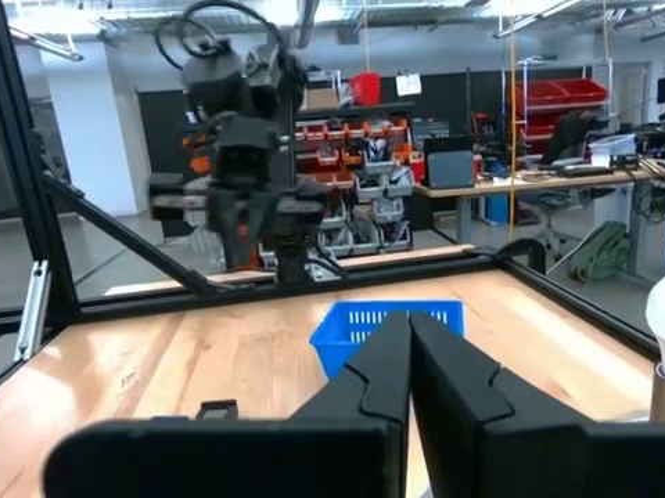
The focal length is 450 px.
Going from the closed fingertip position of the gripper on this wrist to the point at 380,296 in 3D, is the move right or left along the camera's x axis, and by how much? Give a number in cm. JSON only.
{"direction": "right", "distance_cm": 5.8}

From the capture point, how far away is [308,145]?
7.394 ft

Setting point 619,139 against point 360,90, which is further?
point 619,139

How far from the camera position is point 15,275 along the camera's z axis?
10.565 feet

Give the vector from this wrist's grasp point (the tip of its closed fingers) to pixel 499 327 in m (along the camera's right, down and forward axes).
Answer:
(0.192, 0.079, 0.442)

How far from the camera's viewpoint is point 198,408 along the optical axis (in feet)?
1.489

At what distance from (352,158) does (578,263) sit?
1550 millimetres

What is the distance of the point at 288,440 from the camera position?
3.5 cm

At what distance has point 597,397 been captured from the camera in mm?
394

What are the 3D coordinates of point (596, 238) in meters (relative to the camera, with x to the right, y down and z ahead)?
(1.606, -0.063, 2.617)

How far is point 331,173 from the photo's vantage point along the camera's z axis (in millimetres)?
2286

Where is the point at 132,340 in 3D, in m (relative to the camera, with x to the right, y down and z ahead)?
(-0.273, 0.126, 0.630)

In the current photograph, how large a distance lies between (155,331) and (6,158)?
1.042 ft

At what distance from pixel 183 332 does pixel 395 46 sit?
425.9cm

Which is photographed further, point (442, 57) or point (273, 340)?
point (442, 57)

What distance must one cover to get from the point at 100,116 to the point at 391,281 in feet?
15.103

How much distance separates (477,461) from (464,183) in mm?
2294

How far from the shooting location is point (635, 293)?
7.807ft

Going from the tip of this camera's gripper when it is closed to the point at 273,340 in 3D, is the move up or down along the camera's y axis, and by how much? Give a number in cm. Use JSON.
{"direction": "down", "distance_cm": 10.0}

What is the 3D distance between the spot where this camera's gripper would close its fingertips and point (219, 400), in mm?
374

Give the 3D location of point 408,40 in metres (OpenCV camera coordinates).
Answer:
(0.728, -2.002, 4.267)

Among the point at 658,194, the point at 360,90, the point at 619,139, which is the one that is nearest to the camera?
the point at 360,90

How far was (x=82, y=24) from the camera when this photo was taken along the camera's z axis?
4194 millimetres

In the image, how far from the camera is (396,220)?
229.6 centimetres

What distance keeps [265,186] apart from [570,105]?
3929mm

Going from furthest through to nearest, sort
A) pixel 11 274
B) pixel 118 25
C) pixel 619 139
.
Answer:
pixel 118 25, pixel 11 274, pixel 619 139

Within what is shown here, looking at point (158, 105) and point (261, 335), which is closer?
point (261, 335)
